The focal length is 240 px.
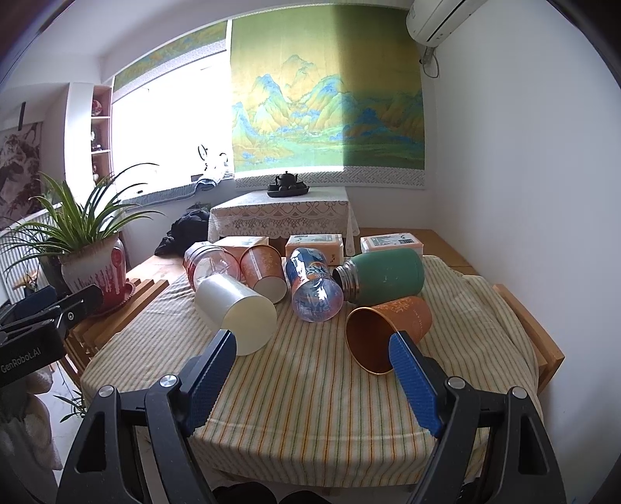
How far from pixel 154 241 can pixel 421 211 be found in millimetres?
2471

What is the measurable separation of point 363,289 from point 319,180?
1527mm

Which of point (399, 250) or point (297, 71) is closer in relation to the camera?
point (399, 250)

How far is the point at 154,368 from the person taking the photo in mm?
225

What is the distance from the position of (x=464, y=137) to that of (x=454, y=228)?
587 millimetres

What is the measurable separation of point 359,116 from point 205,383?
1803 millimetres

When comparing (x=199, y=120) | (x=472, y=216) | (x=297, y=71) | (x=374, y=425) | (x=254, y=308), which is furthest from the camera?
(x=199, y=120)

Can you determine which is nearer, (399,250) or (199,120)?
(399,250)

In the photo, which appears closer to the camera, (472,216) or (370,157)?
(472,216)

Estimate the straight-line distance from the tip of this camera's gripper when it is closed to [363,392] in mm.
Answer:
123

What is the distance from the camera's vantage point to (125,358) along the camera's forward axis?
0.755 feet

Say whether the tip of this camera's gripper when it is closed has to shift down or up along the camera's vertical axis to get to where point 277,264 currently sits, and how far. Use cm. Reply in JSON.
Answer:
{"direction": "up", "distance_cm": 4.2}

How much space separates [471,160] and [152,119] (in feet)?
9.304

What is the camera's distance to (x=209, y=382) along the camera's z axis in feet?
0.250

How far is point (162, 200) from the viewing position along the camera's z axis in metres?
1.846

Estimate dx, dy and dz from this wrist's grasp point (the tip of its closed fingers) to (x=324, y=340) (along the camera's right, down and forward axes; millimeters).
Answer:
(14, 50, 150)

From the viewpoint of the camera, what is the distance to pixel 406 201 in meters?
1.669

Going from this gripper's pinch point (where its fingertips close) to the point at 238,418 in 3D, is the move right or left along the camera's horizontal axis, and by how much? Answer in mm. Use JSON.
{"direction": "left", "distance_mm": 67}

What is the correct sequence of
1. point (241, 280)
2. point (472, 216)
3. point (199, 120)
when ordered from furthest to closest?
1. point (199, 120)
2. point (472, 216)
3. point (241, 280)

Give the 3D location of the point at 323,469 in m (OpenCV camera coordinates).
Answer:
(0.010, 0.165, 0.145)

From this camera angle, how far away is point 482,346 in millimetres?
224

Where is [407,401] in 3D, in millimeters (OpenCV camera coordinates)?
(90, 126, 188)

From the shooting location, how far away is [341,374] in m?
0.229

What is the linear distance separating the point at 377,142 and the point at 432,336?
161.8 centimetres

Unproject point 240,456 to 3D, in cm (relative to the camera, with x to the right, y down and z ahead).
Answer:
(-6.0, 16.0, 15.1)

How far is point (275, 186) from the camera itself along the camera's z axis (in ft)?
4.246

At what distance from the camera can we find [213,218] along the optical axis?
115.4cm
